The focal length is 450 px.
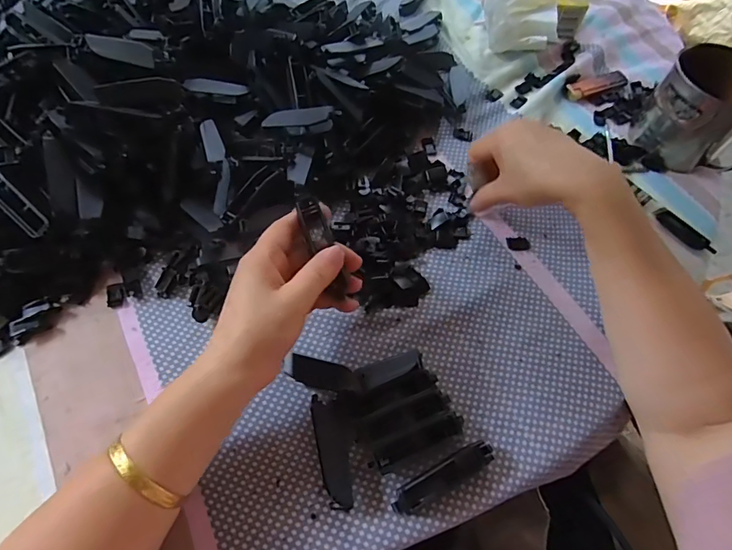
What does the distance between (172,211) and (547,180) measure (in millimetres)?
309

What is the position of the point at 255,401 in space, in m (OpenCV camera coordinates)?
(-0.081, 0.092, 0.334)

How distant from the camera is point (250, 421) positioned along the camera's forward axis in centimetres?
32.8

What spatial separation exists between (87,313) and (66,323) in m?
0.02

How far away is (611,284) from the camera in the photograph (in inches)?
13.22

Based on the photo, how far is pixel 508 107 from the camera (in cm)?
50.3

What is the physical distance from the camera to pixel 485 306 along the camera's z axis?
380 millimetres

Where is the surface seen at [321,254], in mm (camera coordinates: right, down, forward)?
(-30, -14, 297)

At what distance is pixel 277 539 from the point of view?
11.73 inches

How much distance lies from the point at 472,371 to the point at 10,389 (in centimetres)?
34.3

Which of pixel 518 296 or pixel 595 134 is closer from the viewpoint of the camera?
pixel 518 296

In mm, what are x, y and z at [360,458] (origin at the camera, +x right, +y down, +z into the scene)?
(-4, 129, 326)

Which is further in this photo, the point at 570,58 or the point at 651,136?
the point at 570,58

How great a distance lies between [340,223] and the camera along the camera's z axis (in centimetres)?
40.4

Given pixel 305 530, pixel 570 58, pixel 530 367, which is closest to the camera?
pixel 305 530

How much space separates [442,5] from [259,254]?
0.49m

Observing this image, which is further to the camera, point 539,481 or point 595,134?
point 595,134

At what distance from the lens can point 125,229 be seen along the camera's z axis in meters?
0.37

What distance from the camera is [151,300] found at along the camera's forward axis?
36.8 centimetres

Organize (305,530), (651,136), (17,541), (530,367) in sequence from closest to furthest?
(17,541)
(305,530)
(530,367)
(651,136)

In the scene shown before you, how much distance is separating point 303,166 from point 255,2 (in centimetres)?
27.8

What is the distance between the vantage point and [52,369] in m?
0.34

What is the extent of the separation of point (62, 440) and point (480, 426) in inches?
11.60
